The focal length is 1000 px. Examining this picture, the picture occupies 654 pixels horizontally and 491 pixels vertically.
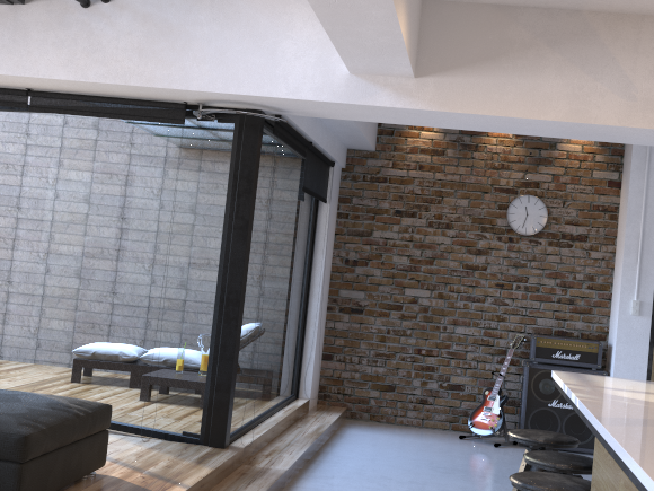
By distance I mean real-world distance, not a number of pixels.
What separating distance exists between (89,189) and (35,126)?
2.13 ft

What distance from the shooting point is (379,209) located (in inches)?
357

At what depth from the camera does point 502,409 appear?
8.49 m

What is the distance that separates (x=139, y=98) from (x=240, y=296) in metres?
1.37

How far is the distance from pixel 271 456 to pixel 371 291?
2.84m

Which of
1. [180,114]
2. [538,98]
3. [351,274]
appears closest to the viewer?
[538,98]

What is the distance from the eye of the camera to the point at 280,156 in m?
6.99

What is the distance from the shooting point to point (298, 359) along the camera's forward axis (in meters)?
8.61

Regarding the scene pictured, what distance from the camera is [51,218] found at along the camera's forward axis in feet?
22.1

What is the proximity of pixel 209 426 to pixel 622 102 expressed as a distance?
3056 millimetres

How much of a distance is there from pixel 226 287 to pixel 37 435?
2.00 metres

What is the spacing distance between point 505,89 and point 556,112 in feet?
0.98

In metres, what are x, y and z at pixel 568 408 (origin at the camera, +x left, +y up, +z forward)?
(-2.04, -1.37, 8.42)

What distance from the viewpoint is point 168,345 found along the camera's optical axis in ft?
20.6

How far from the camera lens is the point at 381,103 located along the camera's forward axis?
5479mm

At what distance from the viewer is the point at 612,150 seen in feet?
28.8

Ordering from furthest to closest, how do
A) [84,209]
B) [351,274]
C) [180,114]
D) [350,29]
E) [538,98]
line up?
1. [351,274]
2. [84,209]
3. [180,114]
4. [538,98]
5. [350,29]

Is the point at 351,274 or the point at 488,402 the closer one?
the point at 488,402

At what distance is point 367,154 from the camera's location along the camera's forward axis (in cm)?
910

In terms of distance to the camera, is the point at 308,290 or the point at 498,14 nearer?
the point at 498,14

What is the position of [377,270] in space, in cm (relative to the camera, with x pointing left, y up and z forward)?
(-46, -22, 906)

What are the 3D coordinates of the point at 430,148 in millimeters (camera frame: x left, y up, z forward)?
(-937, 881, 9026)

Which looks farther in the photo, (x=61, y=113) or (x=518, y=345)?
(x=518, y=345)
